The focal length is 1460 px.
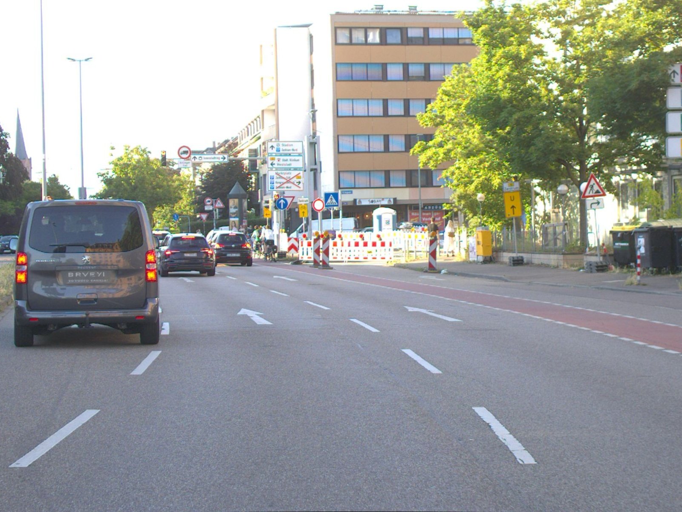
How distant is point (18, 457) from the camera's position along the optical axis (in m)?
9.65

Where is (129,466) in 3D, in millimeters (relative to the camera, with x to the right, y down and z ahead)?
(-1356, 1344, 9393)

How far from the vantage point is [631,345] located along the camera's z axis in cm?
1843

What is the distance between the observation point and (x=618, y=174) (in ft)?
174

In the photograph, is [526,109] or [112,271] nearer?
[112,271]

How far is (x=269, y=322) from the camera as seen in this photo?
76.5ft

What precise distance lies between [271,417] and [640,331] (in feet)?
34.1

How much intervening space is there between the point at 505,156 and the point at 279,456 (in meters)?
47.6

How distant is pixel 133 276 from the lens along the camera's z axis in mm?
18044

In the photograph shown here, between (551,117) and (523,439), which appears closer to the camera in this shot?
(523,439)

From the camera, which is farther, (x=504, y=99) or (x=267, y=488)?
(x=504, y=99)

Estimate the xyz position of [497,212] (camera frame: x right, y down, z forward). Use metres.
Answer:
(6.73, -1.88, 62.78)

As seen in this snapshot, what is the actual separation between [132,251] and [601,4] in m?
33.6

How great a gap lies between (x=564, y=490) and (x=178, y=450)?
9.44ft

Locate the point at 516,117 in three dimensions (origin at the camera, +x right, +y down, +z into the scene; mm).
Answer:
(5835, -4549, 48497)

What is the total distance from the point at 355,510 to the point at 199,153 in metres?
69.3

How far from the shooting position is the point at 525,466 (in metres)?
9.13

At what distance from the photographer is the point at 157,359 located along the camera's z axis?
16707 millimetres

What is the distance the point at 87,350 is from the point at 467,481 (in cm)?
993

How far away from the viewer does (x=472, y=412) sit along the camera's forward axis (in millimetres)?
11943

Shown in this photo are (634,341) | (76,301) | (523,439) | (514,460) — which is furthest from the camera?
(634,341)

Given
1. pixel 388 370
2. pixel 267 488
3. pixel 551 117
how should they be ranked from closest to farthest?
1. pixel 267 488
2. pixel 388 370
3. pixel 551 117

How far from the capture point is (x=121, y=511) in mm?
7926
